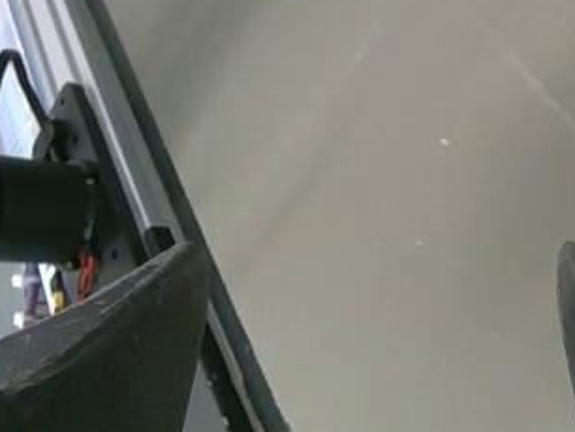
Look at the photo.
depth gap the surface at (367,260) vs the surface at (574,327) = 171 mm
closest between the surface at (292,370) and the surface at (418,243) = The surface at (418,243)
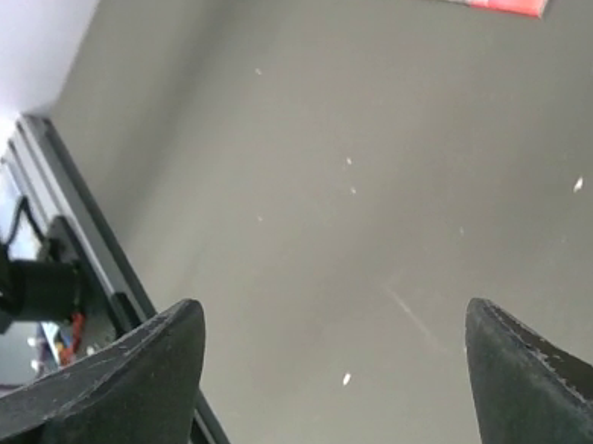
depth gap the surface at (22,8) vs the surface at (429,402) = 414 mm
closest between the surface at (207,73) and the surface at (502,348) = The surface at (502,348)
